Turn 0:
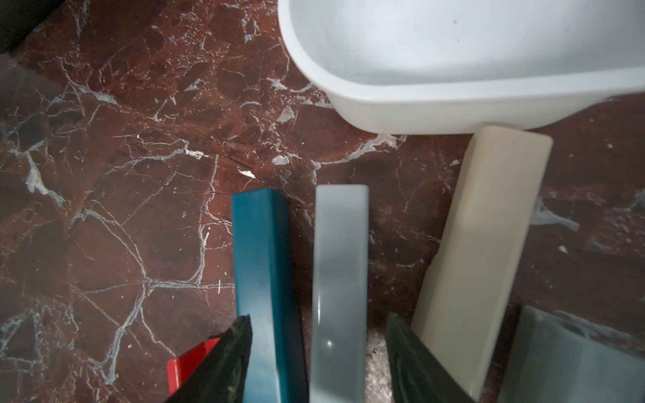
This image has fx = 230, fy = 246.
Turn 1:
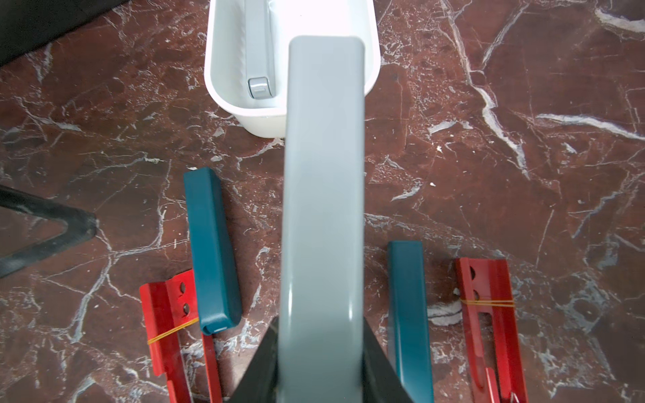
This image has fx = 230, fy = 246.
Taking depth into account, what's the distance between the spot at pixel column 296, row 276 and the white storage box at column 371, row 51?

Approximately 21.6 cm.

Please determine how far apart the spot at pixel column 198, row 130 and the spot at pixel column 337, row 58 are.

Approximately 25.0 cm.

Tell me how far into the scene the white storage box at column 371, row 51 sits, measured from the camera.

Approximately 21.3 cm.

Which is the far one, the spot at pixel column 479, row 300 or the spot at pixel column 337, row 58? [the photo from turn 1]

The spot at pixel column 479, row 300.

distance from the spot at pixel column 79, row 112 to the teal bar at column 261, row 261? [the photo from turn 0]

Approximately 26.0 cm.

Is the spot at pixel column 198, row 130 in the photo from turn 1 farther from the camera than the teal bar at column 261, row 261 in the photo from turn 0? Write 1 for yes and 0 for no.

1

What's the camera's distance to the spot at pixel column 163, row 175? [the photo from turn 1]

Approximately 26.1 cm.

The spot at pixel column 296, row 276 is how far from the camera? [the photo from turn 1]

Approximately 7.1 cm.

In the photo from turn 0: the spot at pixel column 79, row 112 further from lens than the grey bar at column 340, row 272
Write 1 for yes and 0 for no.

1

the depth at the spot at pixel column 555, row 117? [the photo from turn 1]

Approximately 25.5 cm.

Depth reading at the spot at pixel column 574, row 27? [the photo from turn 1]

Approximately 28.4 cm.

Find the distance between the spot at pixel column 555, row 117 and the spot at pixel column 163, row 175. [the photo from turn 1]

Approximately 45.0 cm.

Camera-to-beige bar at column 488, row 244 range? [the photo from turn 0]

Approximately 9.6 cm.

